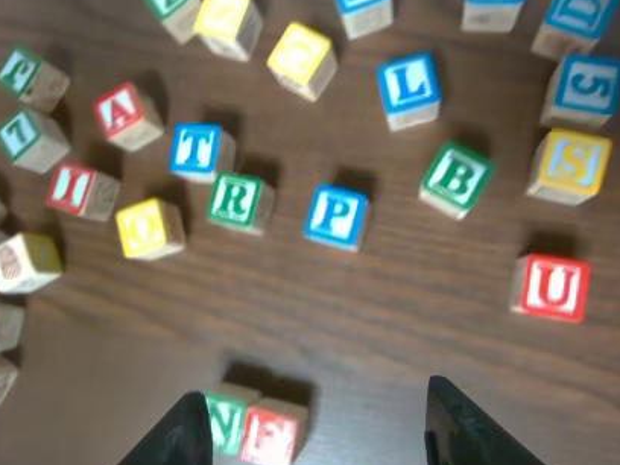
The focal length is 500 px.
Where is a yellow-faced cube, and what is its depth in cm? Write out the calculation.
Pixel: (303, 66)
Edges: (276, 45), (331, 77)
Size in pixels = √((331 - 276)² + (77 - 45)²) = 64 px
Actual size ≈ 3.9 cm
Depth = focal length · actual size / size in pixels = 500 · 3.9 / 64 = 30.5 cm
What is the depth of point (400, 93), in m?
0.28
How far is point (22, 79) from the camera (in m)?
0.34
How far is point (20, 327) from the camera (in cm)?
35.4
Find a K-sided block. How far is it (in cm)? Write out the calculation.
Pixel: (29, 76)
Edges: (19, 100), (45, 61)
Size in pixels = √((45 - 19)² + (100 - 61)²) = 47 px
Actual size ≈ 3.3 cm
Depth = focal length · actual size / size in pixels = 500 · 3.3 / 47 = 35.1 cm
